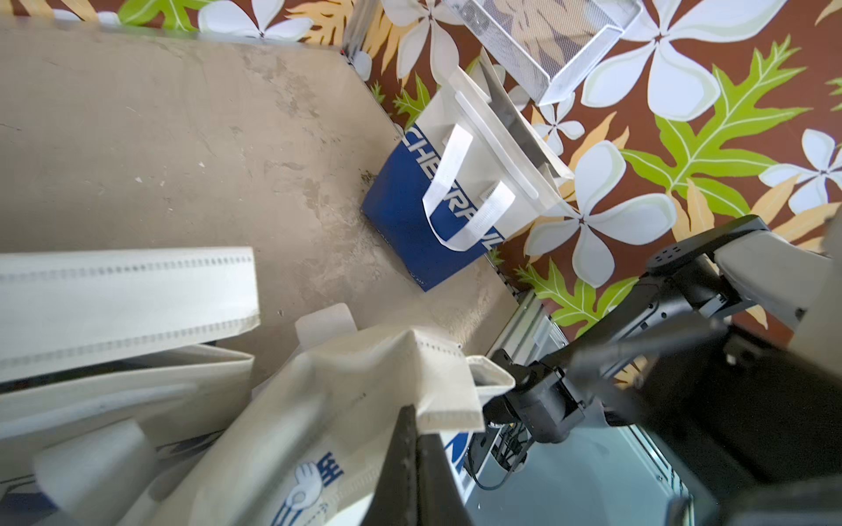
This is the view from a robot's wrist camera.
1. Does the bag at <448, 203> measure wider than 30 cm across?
no
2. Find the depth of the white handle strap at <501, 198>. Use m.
0.352
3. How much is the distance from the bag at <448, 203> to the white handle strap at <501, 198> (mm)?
77
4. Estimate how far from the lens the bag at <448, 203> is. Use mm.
403
